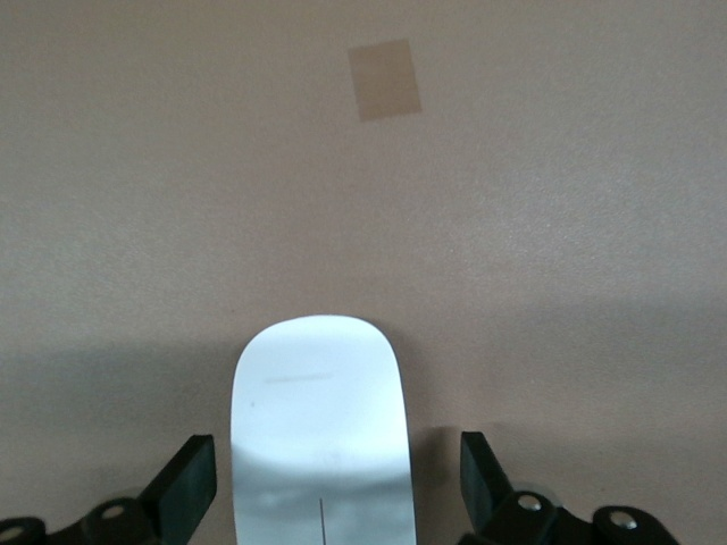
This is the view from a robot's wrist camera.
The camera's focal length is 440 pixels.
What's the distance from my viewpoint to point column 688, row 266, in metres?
About 0.161 metres.

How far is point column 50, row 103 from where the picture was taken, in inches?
6.7 inches.

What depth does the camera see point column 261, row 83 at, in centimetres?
The depth is 16.9 centimetres.

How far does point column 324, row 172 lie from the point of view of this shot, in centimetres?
Looks like 16.6 centimetres.

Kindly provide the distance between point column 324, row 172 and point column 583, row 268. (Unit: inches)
The distance is about 4.0 inches.

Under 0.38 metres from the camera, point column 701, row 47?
yes

